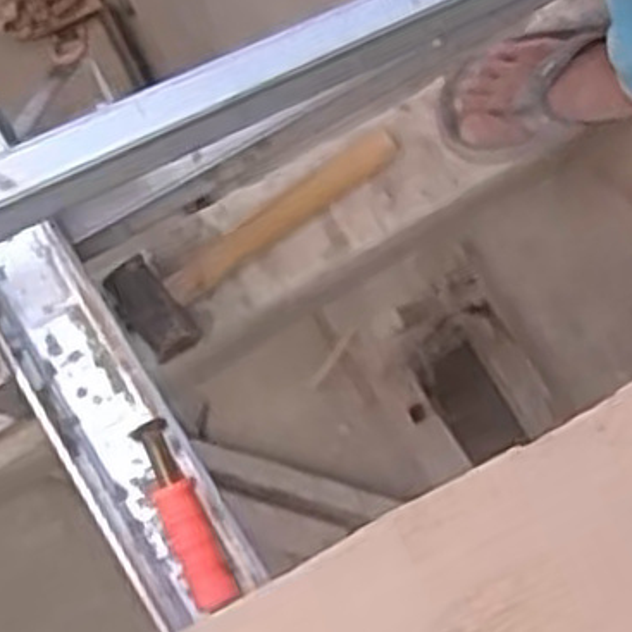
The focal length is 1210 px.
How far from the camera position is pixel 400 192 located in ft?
3.65

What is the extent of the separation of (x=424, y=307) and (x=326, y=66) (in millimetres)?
1332

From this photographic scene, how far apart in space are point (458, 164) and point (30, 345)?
422 millimetres

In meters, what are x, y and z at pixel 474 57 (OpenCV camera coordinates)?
(0.149, -0.244, 1.116)

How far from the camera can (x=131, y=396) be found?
91.9 cm

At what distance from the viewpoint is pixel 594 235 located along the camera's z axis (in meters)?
1.44

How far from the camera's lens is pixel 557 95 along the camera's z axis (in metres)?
1.06

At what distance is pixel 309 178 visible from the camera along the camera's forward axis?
3.609 feet

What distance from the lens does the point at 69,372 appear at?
3.022 feet

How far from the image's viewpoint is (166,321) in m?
1.05

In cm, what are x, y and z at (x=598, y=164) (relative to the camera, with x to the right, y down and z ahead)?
(31.0, -16.5, 129.5)

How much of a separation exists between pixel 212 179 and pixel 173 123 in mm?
172

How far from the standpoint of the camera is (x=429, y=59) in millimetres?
1010

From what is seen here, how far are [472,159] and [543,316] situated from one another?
782 millimetres

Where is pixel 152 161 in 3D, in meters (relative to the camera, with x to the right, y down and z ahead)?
(-0.114, -0.110, 0.860)

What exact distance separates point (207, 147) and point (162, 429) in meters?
0.21

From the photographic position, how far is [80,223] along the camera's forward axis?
3.029ft

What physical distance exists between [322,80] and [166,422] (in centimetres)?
27.5
